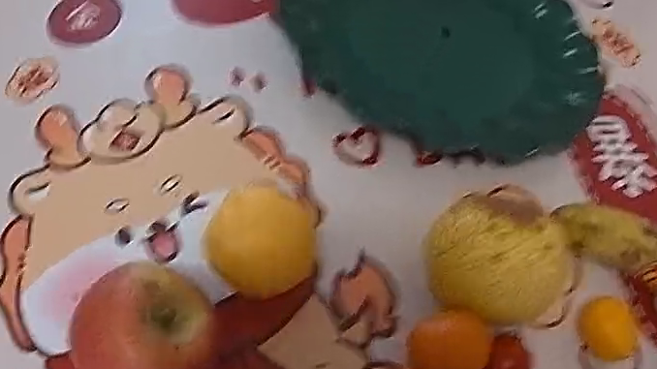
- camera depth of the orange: 26.3 cm
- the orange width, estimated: 5.2 cm
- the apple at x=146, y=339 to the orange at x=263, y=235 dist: 7.1 cm
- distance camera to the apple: 22.5 cm
